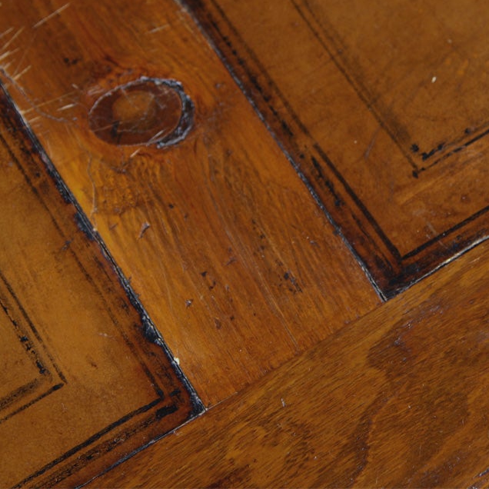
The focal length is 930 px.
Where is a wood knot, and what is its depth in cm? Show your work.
Location: (143, 114)
Endpoints: (88, 119), (193, 108)
Apparent span = √((193 - 88)² + (119 - 108)²) = 106 px
Physical span ≈ 2.4 cm
Depth = focal length × physical span / apparent span = 930 × 2.4 / 106 = 21.1 cm
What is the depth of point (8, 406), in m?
0.205
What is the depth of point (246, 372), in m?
0.206
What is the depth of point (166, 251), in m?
0.208
